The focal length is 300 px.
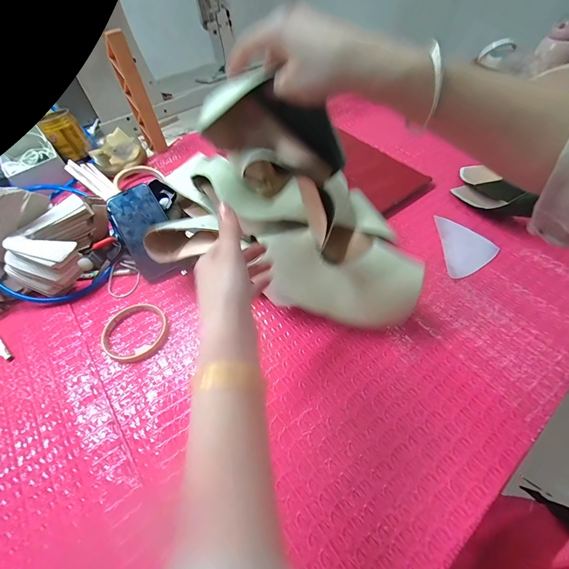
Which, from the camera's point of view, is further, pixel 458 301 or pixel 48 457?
pixel 458 301

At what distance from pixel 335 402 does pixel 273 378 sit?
7.8 cm

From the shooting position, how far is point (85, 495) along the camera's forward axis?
0.303 m

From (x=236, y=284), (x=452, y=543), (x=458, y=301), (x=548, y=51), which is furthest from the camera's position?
(x=548, y=51)

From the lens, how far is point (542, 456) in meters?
0.982

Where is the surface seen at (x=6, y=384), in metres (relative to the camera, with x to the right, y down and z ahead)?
(-0.352, 0.126, 0.383)

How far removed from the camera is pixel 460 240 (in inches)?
18.99

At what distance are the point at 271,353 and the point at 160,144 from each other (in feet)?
1.622

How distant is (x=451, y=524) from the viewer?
27.4 centimetres

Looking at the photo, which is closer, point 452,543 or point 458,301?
point 452,543

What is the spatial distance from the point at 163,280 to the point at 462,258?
46.1cm

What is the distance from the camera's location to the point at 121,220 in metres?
0.490

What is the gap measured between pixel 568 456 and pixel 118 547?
1318mm

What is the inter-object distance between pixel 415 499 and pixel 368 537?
5.6cm

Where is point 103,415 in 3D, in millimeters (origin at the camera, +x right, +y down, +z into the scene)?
(-211, 152, 351)

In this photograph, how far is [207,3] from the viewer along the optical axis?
0.775m

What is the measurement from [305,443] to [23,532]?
282mm

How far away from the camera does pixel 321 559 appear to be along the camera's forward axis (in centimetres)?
26.6

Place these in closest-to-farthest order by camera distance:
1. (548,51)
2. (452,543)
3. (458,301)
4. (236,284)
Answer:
(236,284) < (452,543) < (458,301) < (548,51)

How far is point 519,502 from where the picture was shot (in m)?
0.412

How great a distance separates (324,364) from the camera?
1.226 feet

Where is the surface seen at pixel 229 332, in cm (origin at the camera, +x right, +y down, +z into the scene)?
(-3.6, 3.1, 19.8)

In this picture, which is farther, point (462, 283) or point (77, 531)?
point (462, 283)
